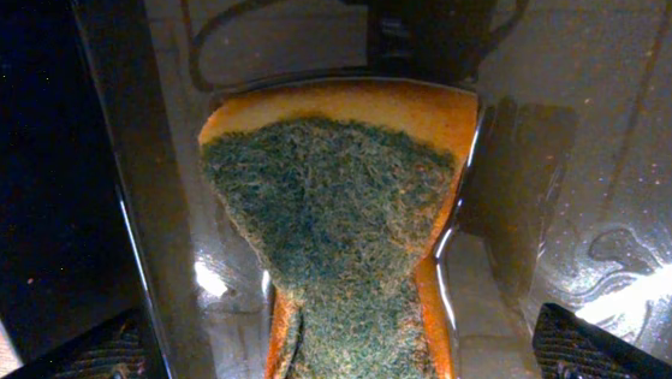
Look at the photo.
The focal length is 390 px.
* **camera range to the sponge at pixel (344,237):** 86mm
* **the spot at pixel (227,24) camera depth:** 92mm
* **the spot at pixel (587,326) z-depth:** 77mm
